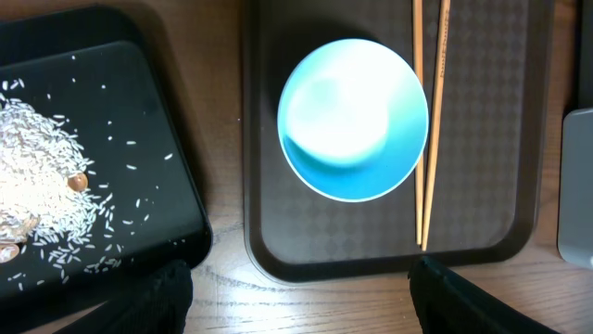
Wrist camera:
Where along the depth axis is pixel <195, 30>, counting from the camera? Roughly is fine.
0.24 m
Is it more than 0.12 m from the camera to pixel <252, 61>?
Yes
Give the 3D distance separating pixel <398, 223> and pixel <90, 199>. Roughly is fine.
0.27 m
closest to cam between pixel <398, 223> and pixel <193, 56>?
Pixel <193, 56>
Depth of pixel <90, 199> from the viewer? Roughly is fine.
0.23 m
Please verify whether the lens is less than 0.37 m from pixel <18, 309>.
Yes
